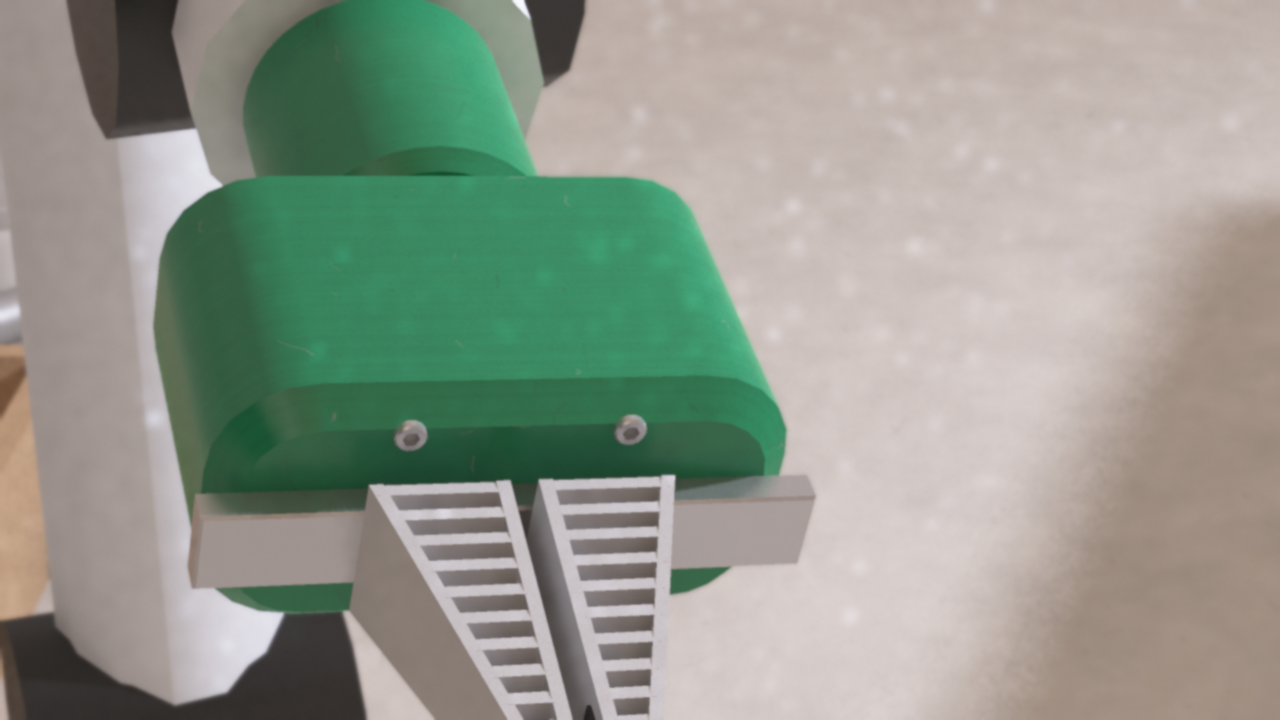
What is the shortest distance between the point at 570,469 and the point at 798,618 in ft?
2.53

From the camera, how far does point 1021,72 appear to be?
1903mm

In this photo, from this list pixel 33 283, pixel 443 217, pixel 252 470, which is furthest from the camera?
pixel 33 283

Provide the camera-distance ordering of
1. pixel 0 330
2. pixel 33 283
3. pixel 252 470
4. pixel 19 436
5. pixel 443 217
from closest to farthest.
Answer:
pixel 252 470
pixel 443 217
pixel 33 283
pixel 19 436
pixel 0 330

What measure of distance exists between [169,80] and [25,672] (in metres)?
0.29

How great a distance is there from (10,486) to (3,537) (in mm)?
23

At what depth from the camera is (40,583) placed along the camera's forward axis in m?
1.24

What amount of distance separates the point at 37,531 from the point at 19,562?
33mm

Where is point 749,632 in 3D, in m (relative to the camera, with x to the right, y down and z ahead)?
(0.045, 0.111, 1.199)

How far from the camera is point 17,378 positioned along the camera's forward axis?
129.8 cm

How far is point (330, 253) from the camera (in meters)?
0.46

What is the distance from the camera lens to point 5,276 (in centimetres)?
155.7

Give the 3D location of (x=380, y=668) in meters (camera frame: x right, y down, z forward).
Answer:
(-0.104, 0.124, 1.178)

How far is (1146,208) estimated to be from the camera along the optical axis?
165.9cm

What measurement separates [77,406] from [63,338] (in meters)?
0.02

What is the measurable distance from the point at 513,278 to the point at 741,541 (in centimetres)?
5.4

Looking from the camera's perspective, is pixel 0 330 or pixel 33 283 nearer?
pixel 33 283

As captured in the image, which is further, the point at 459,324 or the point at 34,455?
the point at 34,455

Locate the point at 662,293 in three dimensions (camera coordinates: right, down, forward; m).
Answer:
(0.004, -0.010, 0.463)

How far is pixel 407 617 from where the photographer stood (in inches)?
16.83

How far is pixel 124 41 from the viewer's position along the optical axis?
1.787 ft

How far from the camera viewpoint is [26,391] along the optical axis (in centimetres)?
125.7

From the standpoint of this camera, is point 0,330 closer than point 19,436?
No
